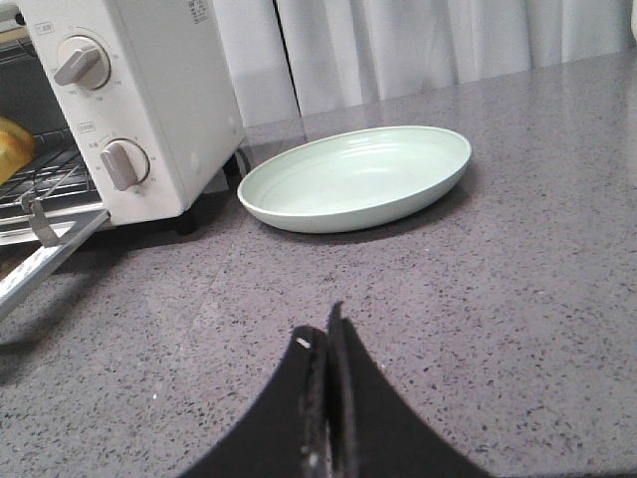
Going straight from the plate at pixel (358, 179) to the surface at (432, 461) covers 39 cm.
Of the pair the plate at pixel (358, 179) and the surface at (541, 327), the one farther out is the plate at pixel (358, 179).
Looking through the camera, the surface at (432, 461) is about 6 cm away.
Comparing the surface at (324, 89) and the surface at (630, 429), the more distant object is the surface at (324, 89).
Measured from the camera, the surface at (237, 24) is 69 cm away.
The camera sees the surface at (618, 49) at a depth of 68 cm.
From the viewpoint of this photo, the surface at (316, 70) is 72 cm away.
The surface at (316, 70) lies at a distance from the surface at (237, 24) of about 13 cm.
